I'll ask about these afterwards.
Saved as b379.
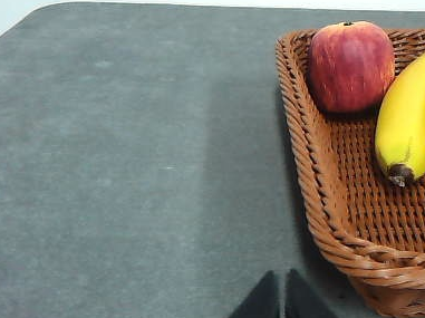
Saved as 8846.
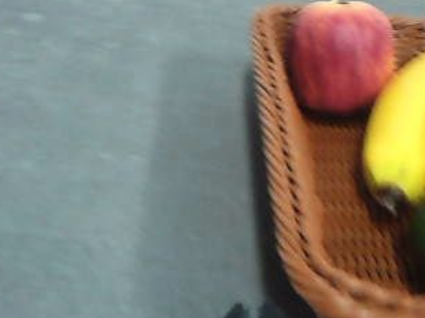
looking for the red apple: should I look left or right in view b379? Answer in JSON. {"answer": "right"}
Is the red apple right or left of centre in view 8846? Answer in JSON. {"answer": "right"}
